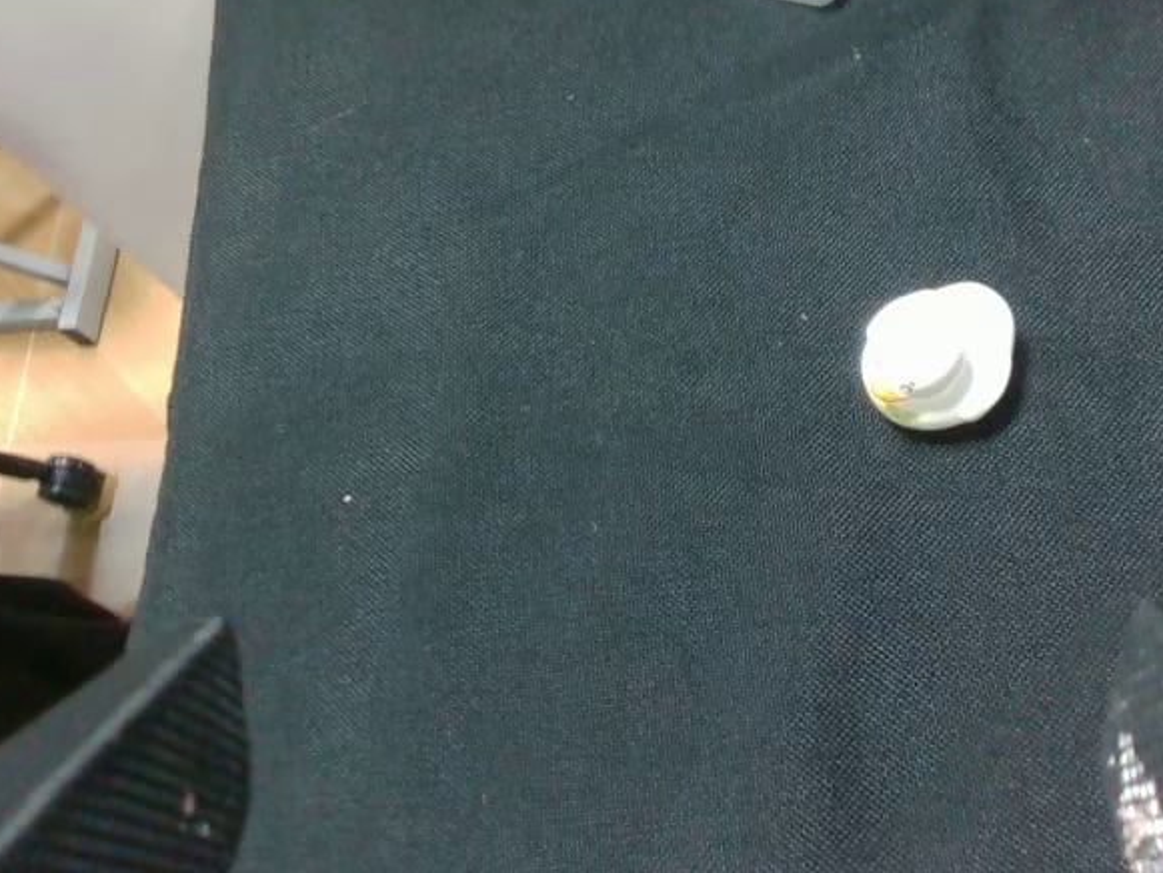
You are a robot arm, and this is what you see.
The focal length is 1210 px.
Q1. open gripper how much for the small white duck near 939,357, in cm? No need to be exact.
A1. The real-world width of the small white duck near 939,357 is close to 5 cm.

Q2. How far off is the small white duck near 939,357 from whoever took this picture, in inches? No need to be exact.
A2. The range from the camera to the small white duck near 939,357 is 14 in.

